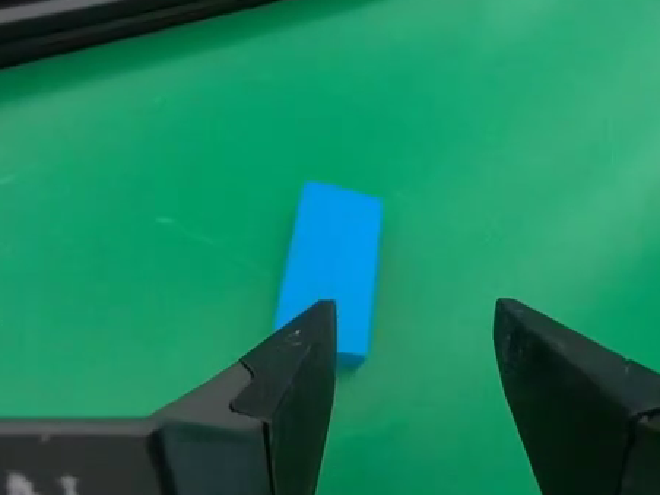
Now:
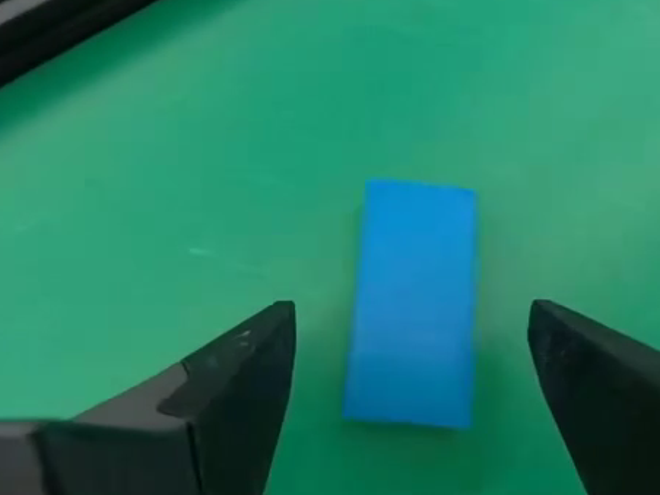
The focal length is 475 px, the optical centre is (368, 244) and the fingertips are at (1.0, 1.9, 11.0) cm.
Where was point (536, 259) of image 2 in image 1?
[423, 261]
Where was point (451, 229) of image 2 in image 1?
[365, 224]
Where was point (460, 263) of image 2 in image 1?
[370, 248]
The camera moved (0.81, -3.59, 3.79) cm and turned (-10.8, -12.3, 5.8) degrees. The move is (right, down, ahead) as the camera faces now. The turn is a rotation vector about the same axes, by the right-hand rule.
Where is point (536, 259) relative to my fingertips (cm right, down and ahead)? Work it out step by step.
Same point in image 1: (423, 261)
Lens distortion: small
With the camera's turn undone = (423, 261) rotated by (10.8, 12.3, -5.8) degrees = (529, 158)
Parallax in y = 158 - 259 = -101 px
Pixels from centre = 158 - 244 = -86 px
Depth = (focal length * move down - pixels from centre * move ahead) / parallax = (475 * (-3.59) - (-86) * 3.79) / (-101) = (-1705.25 - (-325.94)) / (-101) = -1379.31 / (-101) = 13.7 cm
Right of the camera = (x - centre x) * depth / focal length = (536 - 368) * 13.7 / 475 = 4.8 cm
Down from the camera = (y - centre y) * depth / focal length = (259 - 244) * 13.7 / 475 = 0.4 cm
From the fingertips = (right, down, depth) - fingertips = (4.8, 0.4, 13.7) - (1.0, 1.9, 11.0) = (3.8, -1.5, 2.7) cm
Between the fingers? no
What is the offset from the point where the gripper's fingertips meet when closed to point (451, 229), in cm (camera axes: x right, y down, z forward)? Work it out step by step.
Same point in image 1: (365, 224)
Lens distortion: small
With the camera's turn undone = (365, 224) rotated by (10.8, 12.3, -5.8) degrees = (463, 126)
Parallax in y = 126 - 229 = -103 px
Pixels from centre = 126 - 244 = -118 px
Depth = (focal length * move down - pixels from centre * move ahead) / parallax = (475 * (-3.59) - (-118) * 3.79) / (-103) = (-1705.25 - (-447.22)) / (-103) = -1258.03 / (-103) = 12.2 cm
Right of the camera = (x - centre x) * depth / focal length = (451 - 368) * 12.2 / 475 = 2.1 cm
Down from the camera = (y - centre y) * depth / focal length = (229 - 244) * 12.2 / 475 = -0.4 cm
From the fingertips = (right, down, depth) - fingertips = (2.1, -0.4, 12.2) - (1.0, 1.9, 11.0) = (1.1, -2.3, 1.2) cm
Between the fingers? no
